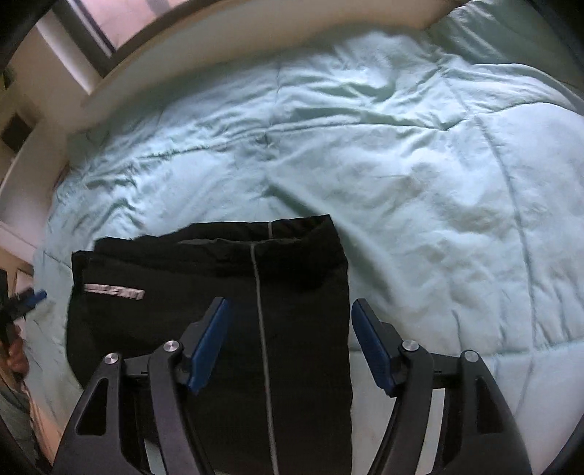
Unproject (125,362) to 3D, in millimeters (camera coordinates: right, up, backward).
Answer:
(-66, -47, -62)

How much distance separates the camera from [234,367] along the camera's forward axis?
186mm

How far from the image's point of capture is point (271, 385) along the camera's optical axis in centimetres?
17.9

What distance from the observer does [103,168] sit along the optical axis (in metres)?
0.517

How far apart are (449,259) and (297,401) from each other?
21.1 cm

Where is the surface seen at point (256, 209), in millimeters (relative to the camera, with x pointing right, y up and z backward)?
(-49, 48, -315)

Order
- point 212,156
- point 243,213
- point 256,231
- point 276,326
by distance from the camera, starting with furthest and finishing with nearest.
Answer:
1. point 212,156
2. point 243,213
3. point 256,231
4. point 276,326

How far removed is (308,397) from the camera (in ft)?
0.569

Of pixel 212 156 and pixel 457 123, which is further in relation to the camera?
pixel 212 156

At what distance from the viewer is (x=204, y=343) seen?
78 mm

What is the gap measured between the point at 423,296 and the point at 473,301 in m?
0.060

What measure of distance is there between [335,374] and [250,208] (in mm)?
241

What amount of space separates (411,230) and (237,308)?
207mm

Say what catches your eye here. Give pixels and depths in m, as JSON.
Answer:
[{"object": "black zip-front garment", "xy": [292, 292], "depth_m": 0.233}, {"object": "pale mint quilted comforter", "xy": [420, 175], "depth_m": 0.244}]

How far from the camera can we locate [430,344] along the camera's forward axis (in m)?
0.186

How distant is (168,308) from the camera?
0.193m

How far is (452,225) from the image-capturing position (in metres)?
0.208
